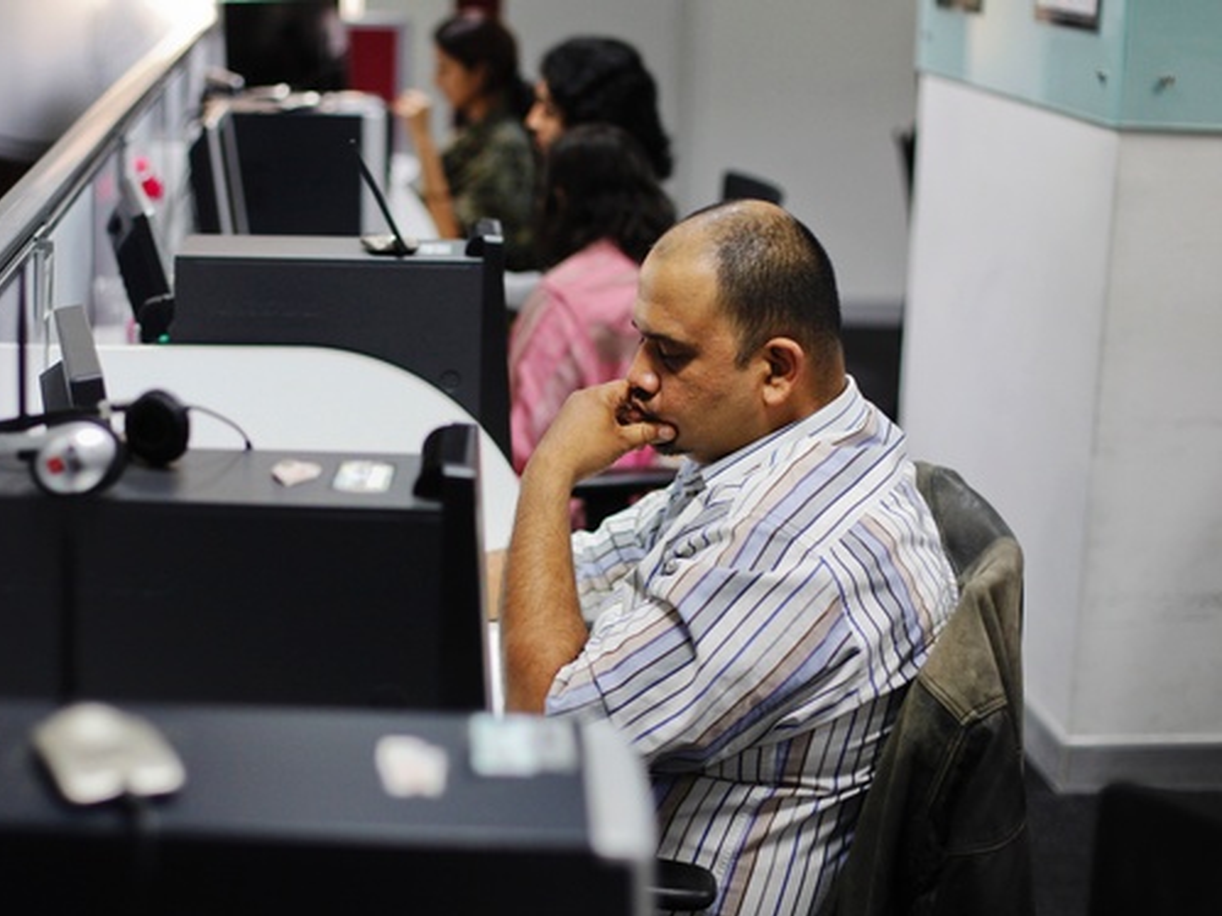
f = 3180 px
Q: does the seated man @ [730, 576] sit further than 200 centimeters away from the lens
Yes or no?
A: Yes
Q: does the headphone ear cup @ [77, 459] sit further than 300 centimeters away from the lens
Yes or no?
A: No
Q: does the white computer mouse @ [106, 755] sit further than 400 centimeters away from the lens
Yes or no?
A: No
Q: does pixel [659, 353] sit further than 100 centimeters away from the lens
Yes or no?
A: Yes
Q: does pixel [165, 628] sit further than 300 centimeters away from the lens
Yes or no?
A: No
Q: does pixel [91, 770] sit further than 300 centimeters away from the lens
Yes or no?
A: No
